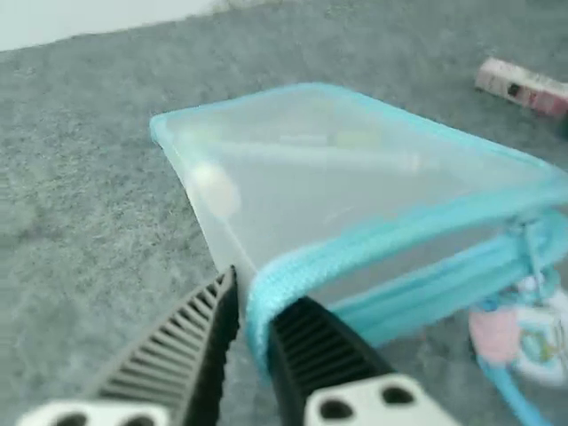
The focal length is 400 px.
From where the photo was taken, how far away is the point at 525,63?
1.096ft

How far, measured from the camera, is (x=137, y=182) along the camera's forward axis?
0.279 m

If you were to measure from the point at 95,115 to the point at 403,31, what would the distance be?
0.293 m

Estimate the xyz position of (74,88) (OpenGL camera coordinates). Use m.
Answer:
(-0.188, 0.114, -0.363)

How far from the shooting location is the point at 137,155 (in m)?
0.298

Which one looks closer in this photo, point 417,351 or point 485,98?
point 417,351

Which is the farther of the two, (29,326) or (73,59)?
(73,59)

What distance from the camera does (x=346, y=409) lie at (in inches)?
2.81

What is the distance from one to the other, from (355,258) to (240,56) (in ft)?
1.072

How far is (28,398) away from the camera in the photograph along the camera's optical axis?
7.37 inches

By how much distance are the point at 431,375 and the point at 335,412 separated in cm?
12.5

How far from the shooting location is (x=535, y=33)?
36.6 cm

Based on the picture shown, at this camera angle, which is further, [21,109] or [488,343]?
[21,109]

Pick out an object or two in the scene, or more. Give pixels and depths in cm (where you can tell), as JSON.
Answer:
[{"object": "small eraser", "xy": [519, 84], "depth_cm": 29.2}, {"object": "pouch", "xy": [337, 196]}]

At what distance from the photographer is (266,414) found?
0.177 metres

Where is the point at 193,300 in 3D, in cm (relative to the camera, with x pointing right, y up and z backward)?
(-2.4, -2.3, -10.9)

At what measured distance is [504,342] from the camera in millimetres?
173

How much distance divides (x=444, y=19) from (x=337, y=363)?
1.336 ft
